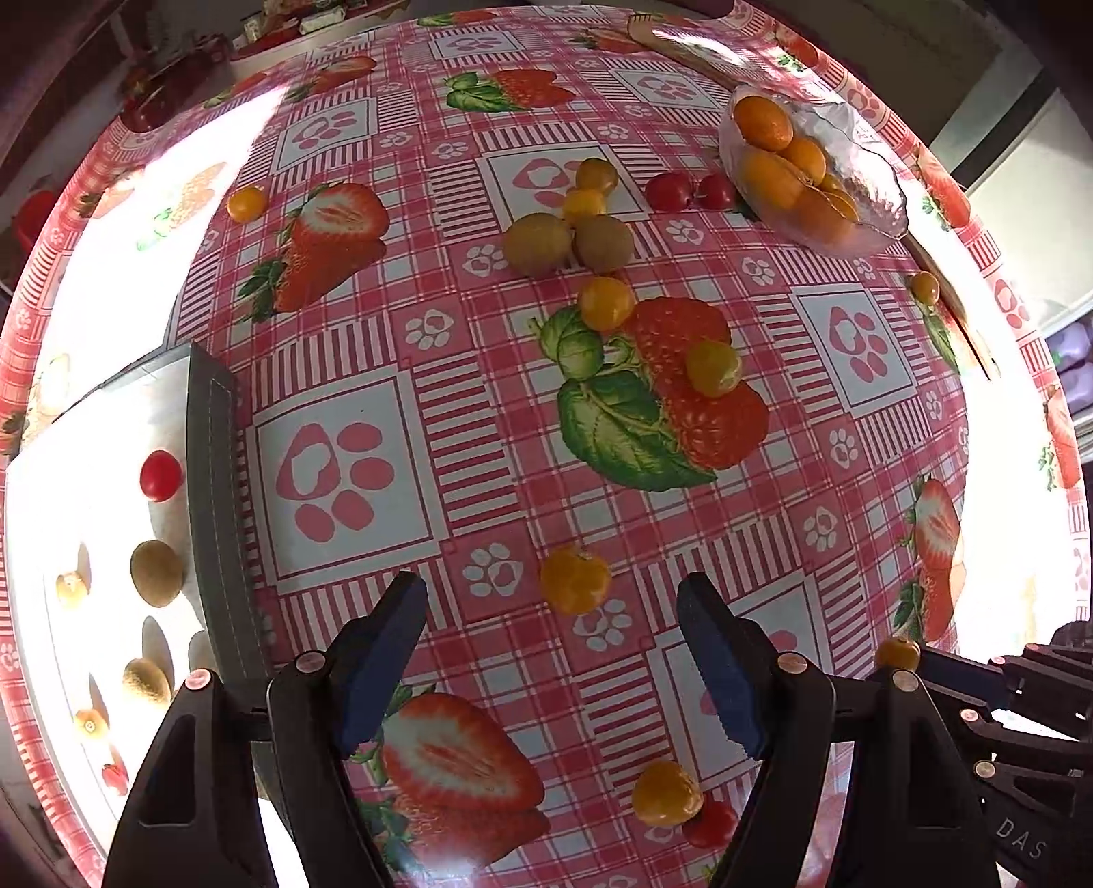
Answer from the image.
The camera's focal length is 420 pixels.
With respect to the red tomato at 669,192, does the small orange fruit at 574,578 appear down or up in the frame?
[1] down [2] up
[1] down
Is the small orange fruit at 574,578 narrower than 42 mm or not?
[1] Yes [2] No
[1] Yes
